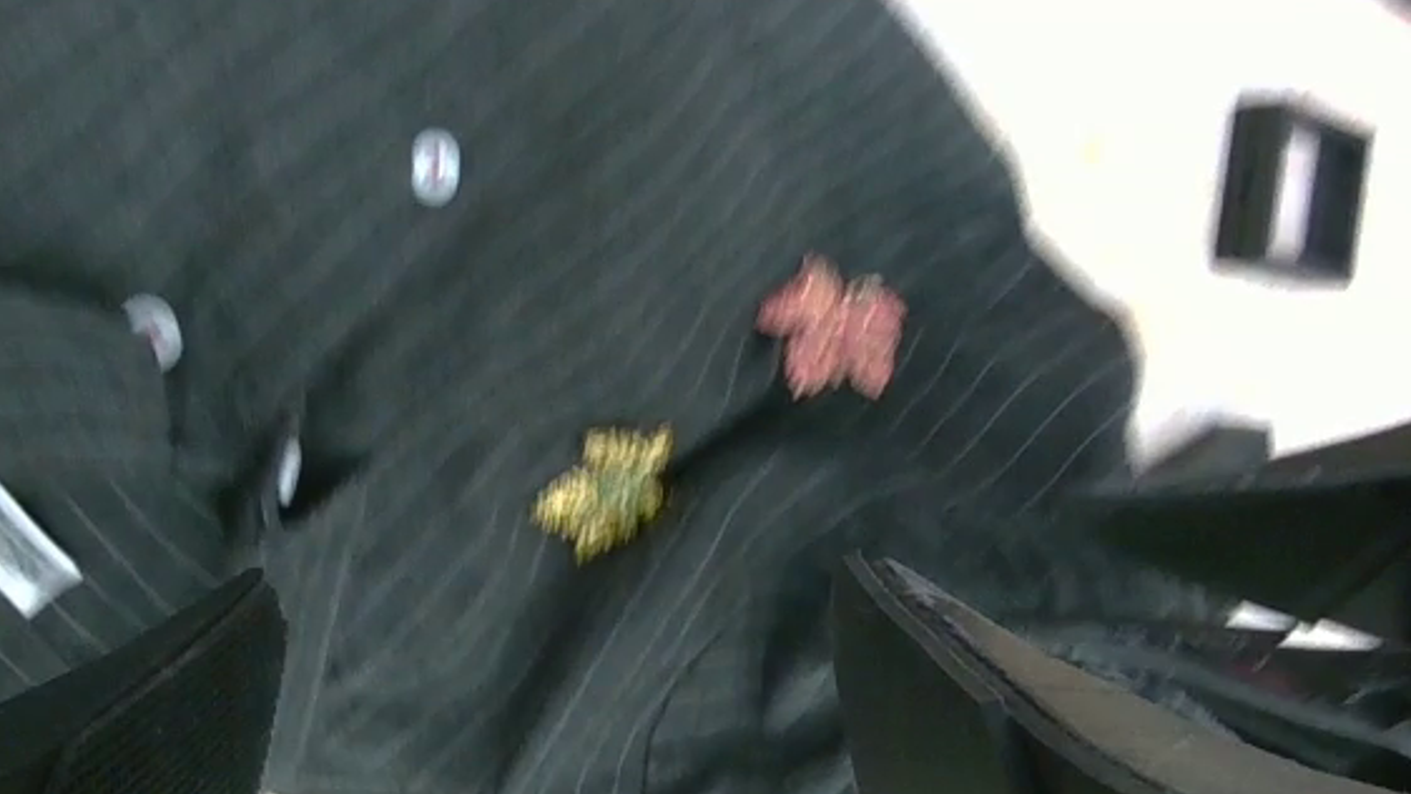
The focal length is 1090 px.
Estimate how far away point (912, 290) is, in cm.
33.6
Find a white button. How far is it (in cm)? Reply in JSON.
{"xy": [438, 157], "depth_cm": 26.3}
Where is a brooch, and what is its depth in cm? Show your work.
Pixel: (608, 496)
Edge pixels: (565, 540), (662, 427)
Size in pixels = sqrt((662 - 565)^2 + (540 - 427)^2) = 149 px
Physical size ≈ 4.2 cm
Distance = focal length * physical size / size in pixels = 1090 * 4.2 / 149 = 30.7 cm
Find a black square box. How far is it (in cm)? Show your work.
Pixel: (1294, 154)
Edge pixels: (1280, 275), (1303, 105)
Size in pixels = sqrt((1303 - 1280)^2 + (275 - 105)^2) = 172 px
Physical size ≈ 7.3 cm
Distance = focal length * physical size / size in pixels = 1090 * 7.3 / 172 = 46.3 cm
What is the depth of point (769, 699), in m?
0.32
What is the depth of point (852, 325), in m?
0.33
